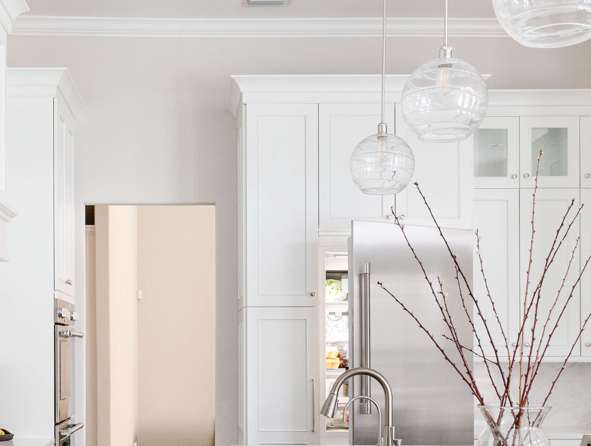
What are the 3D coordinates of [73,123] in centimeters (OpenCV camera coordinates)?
(-136, -61, 514)

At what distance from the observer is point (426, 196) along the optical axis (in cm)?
485

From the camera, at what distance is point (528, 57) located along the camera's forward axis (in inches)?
224

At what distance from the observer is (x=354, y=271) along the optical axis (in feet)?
14.6

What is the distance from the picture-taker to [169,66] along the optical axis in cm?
538

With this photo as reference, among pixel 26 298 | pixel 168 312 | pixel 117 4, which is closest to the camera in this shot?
pixel 26 298

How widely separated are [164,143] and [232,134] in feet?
1.42

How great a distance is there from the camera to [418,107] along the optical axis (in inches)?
108

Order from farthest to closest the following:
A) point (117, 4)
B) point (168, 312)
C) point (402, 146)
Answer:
point (168, 312) > point (117, 4) > point (402, 146)

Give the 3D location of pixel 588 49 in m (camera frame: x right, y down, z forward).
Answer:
(1.85, -1.09, 5.78)

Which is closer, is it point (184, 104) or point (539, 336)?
point (539, 336)

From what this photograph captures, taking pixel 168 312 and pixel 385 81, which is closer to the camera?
pixel 385 81

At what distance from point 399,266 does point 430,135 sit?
171 cm

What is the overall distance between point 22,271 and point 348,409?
1864 mm

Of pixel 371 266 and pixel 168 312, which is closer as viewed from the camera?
pixel 371 266

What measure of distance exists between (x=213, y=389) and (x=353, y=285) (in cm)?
383

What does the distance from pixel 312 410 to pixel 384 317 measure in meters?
0.68

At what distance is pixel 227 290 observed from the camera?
206 inches

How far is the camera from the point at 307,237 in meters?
4.78

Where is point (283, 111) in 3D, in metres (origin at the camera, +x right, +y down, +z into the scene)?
(-0.08, -0.62, 4.86)

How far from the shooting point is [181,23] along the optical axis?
5.39m

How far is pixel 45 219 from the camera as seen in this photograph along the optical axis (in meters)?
4.44

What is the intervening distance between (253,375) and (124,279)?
2.66 m
